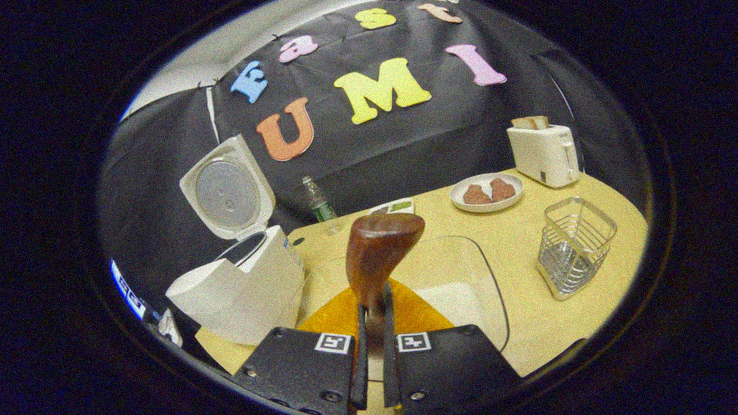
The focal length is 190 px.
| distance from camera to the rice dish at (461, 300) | 0.205m |
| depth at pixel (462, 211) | 0.432m |
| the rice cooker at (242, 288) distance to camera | 0.180m |
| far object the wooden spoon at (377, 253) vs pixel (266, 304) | pixel (266, 304) |
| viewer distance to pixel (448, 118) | 0.599m |
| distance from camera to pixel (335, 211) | 0.863m |
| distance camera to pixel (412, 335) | 0.064m |
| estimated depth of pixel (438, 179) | 0.717m |
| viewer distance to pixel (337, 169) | 0.783m |
